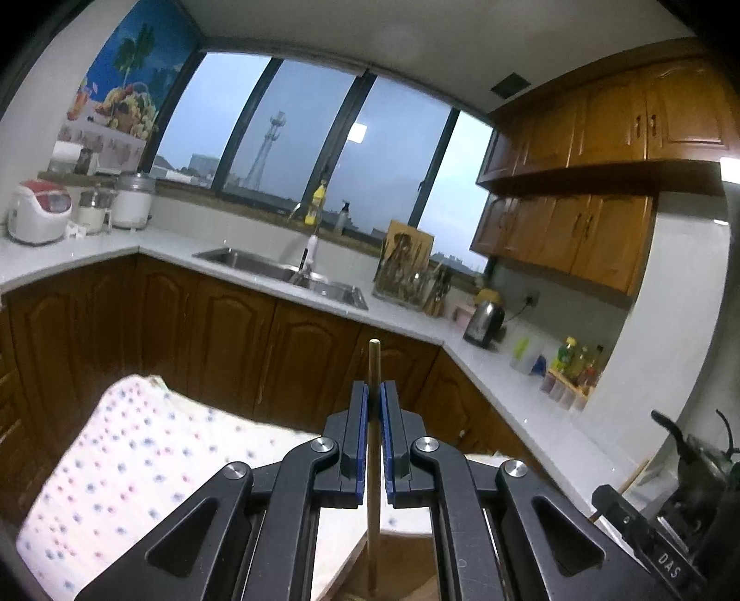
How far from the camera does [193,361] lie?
1.039 metres

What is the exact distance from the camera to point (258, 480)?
0.067 m

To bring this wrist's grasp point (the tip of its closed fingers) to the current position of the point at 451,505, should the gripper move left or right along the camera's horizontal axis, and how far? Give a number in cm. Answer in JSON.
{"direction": "right", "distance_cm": 1.8}

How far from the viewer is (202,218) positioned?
4.548ft

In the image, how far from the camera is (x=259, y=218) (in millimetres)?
1451

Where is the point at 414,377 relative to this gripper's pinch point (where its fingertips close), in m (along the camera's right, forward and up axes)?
(0.175, 1.089, -0.228)

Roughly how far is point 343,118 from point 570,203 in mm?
1415

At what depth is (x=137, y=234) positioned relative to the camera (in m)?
1.019

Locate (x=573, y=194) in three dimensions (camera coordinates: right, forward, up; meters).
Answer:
(0.851, 0.917, 0.525)

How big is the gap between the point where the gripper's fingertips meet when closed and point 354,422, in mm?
44

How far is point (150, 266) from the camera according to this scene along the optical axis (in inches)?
35.48

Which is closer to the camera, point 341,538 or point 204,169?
point 341,538

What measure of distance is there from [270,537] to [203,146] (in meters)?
2.099

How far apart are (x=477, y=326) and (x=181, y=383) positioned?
1392 millimetres

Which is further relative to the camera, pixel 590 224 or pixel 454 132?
pixel 454 132

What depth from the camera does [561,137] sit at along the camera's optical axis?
870 millimetres

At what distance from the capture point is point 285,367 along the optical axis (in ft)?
3.648

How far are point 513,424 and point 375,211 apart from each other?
1459 mm

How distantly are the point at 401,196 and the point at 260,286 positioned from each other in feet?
3.716

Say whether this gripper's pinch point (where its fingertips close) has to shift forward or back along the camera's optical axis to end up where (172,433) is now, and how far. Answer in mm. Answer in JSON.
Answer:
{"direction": "forward", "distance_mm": 146}

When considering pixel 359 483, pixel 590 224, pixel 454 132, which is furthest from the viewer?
pixel 454 132

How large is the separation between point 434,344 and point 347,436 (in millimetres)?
1142

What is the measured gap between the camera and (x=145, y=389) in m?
0.313

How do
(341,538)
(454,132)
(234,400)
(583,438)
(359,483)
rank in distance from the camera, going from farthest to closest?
(454,132) → (234,400) → (583,438) → (341,538) → (359,483)

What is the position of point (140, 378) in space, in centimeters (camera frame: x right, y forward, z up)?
(-36.4, 32.5, -9.5)

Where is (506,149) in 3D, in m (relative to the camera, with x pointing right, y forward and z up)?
(0.767, 1.320, 0.974)

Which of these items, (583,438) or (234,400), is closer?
(583,438)
